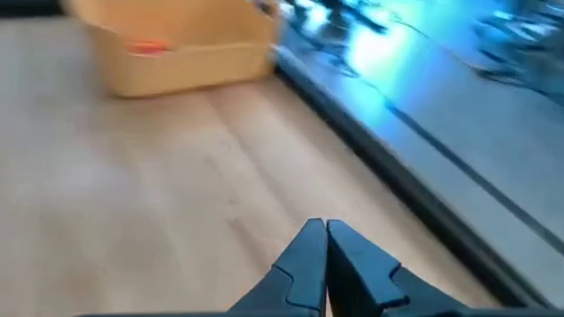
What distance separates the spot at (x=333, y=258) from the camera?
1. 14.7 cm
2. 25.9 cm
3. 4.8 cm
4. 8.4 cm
4
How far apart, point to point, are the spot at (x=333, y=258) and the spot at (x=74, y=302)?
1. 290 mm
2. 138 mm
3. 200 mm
3
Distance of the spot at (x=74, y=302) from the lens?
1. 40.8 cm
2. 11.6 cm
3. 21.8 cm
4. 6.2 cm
3
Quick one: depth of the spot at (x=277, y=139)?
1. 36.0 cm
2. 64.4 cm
1
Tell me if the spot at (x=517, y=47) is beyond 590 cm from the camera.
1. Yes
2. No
2
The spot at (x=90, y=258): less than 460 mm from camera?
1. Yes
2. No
1
